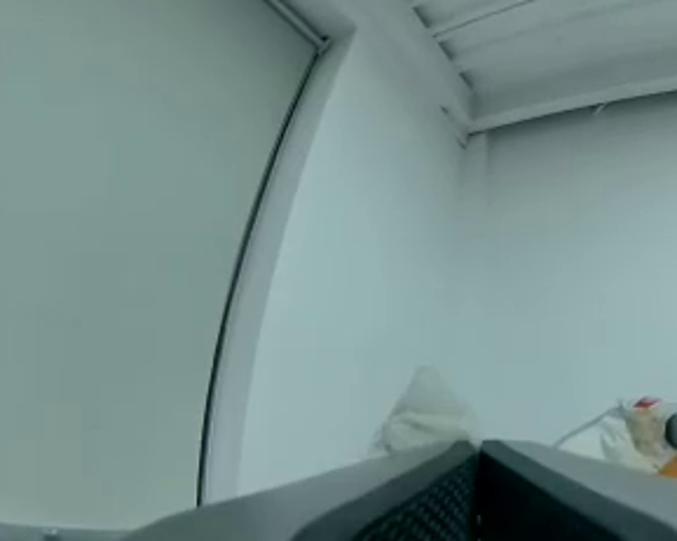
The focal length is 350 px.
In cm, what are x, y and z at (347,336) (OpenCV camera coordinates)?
(2.9, 23.7, 129.6)

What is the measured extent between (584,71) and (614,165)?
21.88 inches

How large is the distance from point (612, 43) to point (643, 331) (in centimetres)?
142.5

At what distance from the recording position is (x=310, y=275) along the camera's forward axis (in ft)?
3.969

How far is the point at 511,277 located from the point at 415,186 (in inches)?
25.74

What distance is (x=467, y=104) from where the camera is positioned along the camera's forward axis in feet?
5.983

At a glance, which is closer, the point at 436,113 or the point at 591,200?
the point at 591,200

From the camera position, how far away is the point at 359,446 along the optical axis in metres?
1.275

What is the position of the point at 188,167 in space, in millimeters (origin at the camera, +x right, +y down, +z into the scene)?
(-491, -319, 1146)

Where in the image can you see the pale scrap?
(422,408)

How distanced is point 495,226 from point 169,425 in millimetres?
1643

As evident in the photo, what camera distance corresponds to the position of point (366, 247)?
1391 millimetres

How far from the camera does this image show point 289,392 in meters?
1.118

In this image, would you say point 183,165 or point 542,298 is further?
point 542,298

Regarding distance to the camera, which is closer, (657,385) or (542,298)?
(657,385)

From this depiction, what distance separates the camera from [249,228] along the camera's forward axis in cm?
128.8

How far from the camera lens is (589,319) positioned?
4.071 feet

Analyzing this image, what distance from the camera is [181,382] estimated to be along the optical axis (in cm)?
109.4
